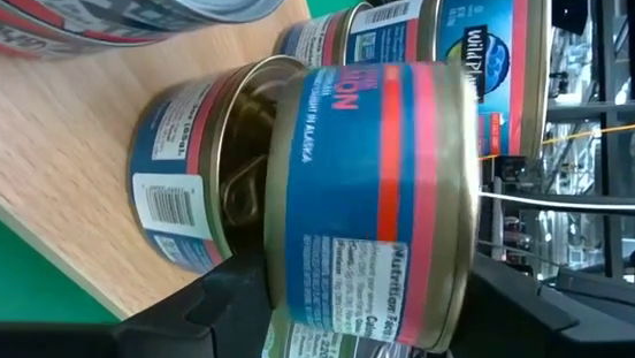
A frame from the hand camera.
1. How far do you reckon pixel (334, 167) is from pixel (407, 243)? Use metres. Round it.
0.02 metres
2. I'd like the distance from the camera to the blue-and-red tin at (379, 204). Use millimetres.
75 millimetres
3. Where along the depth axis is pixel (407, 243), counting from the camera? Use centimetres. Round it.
8 centimetres
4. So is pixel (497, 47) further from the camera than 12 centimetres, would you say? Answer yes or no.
Yes
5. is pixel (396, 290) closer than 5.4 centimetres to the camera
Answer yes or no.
No
